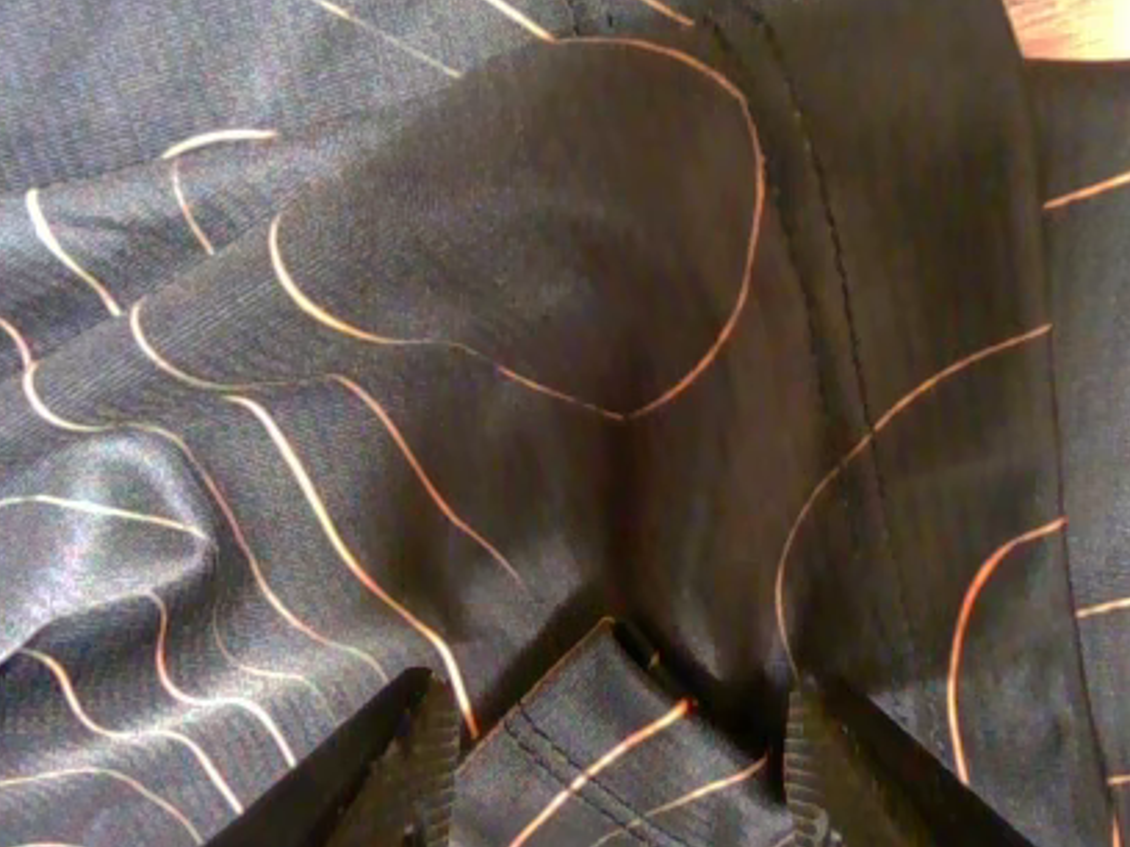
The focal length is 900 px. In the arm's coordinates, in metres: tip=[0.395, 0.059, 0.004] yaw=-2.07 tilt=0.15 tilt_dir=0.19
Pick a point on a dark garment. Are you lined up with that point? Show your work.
Dark garment: at (414, 394)
Where the gripper would land: (625, 661)
Offset right in the picture ≈ -0.024 m
Offset up in the picture ≈ 0.031 m
Picture right, in the arm's axes = (cos(yaw), sin(yaw)) = (cos(-2.07), sin(-2.07)) = (-0.479, -0.878)
Picture up, in the arm's axes = (-sin(yaw), cos(yaw)) = (0.878, -0.479)
Move = offset right · picture right + offset up · picture up = -0.024 · (-0.479, -0.878) + 0.031 · (0.878, -0.479) = (0.039, 0.006) m
New position = tip + move = (0.395, 0.059) + (0.039, 0.006) = (0.434, 0.065) m
Length of the move = √(0.039² + 0.006²) = 0.039 m
Lined up (within 0.02 m)? 0.039 ≥ 0.02, so no
